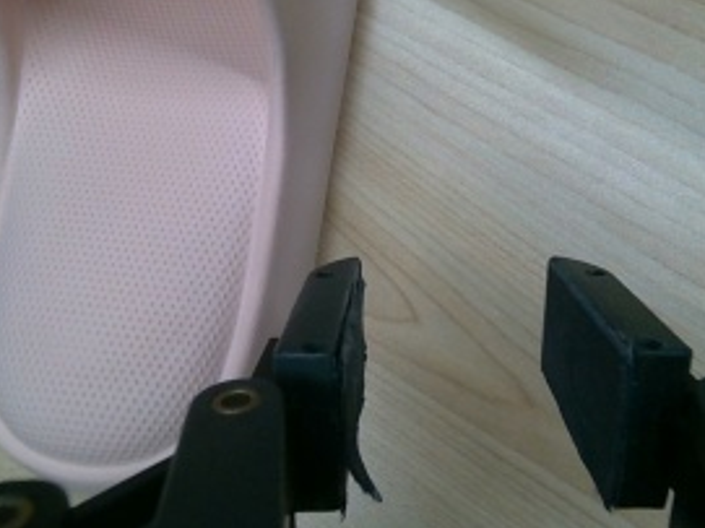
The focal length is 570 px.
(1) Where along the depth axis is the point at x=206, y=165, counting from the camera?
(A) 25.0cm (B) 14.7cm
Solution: B
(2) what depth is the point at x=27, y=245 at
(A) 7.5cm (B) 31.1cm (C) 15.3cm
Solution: C
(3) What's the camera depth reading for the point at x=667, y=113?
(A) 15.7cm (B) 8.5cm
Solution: A
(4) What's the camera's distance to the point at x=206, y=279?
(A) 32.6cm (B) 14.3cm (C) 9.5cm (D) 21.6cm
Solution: B
